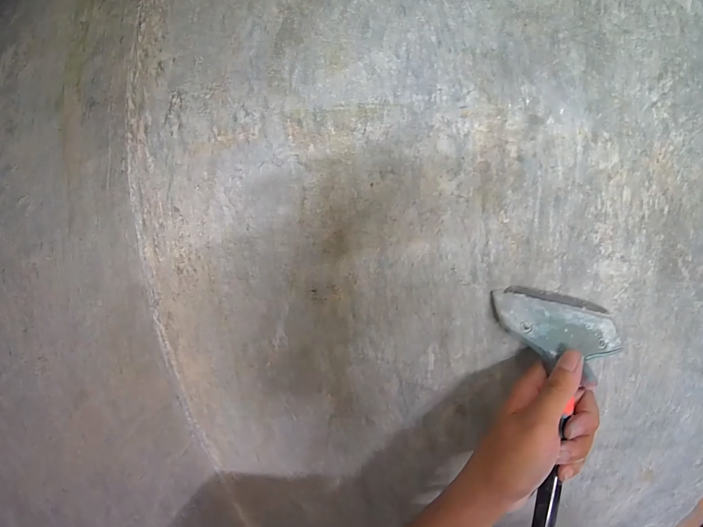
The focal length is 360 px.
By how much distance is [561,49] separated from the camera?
18.2 cm

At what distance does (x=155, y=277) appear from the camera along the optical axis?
0.33 metres

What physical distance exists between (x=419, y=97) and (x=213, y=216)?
0.617 ft

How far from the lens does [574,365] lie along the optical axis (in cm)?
19.5

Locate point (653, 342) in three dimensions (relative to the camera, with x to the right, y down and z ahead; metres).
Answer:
(0.258, 0.063, 0.223)

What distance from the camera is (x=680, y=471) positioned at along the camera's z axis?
0.820ft

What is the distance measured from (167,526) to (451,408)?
0.36 m

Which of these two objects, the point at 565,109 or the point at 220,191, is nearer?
the point at 565,109

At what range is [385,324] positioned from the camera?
0.28m

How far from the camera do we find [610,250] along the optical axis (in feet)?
0.70

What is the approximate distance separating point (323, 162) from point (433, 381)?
197 millimetres

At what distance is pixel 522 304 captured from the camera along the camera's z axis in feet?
0.77

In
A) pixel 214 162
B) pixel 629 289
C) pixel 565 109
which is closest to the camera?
pixel 565 109

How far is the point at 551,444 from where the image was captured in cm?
17.5

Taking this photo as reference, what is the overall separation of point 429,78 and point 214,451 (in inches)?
18.60

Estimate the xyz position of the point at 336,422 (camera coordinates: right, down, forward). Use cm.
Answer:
(-1.9, 15.5, 32.9)

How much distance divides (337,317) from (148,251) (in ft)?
0.67

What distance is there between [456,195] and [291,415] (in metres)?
0.26

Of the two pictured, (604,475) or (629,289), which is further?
(604,475)

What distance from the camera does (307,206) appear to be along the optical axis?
0.27m

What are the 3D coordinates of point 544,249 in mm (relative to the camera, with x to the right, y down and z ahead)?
(136, -13, 229)

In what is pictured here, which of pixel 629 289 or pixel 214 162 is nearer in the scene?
pixel 629 289

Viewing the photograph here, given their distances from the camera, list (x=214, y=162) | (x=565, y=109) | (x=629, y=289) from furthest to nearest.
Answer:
(x=214, y=162), (x=629, y=289), (x=565, y=109)
